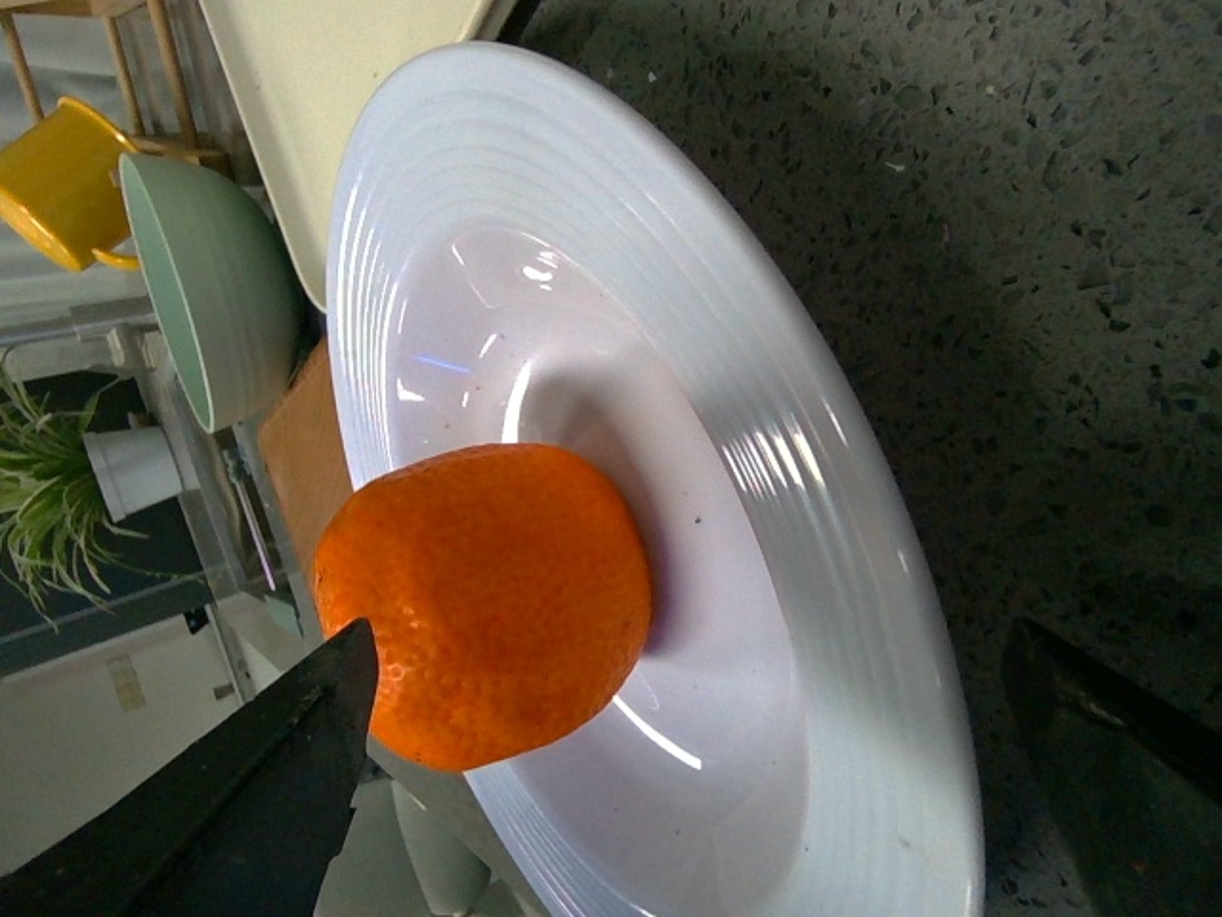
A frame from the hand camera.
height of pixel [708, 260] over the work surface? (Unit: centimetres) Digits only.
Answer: 3.7
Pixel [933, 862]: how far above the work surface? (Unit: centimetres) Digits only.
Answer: 3.6
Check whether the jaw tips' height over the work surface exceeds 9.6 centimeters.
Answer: no
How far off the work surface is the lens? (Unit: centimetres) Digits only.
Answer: 9.9
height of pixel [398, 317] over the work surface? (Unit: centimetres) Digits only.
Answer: 2.6
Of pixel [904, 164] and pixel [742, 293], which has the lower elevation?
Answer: pixel [904, 164]
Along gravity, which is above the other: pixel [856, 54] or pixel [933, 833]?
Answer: pixel [933, 833]
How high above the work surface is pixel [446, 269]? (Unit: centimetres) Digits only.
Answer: 2.3
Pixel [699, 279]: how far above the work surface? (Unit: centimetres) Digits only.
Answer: 3.7
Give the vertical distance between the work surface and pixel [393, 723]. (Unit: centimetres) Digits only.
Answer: 6.6
